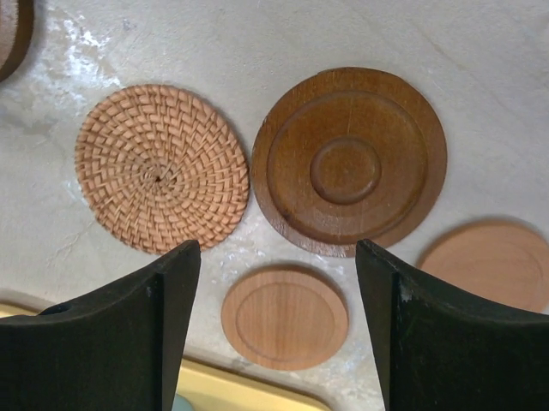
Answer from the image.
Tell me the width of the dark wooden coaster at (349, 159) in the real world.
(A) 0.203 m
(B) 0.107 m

B

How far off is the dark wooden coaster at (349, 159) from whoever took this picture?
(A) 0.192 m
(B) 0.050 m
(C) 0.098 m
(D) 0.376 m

A

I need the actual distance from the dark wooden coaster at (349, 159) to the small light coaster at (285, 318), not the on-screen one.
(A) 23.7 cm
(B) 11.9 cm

B

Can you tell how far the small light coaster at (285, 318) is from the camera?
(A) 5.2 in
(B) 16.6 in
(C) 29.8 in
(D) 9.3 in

D

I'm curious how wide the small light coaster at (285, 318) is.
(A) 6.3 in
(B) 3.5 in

B

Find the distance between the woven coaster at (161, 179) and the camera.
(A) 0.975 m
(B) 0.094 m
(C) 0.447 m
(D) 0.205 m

D

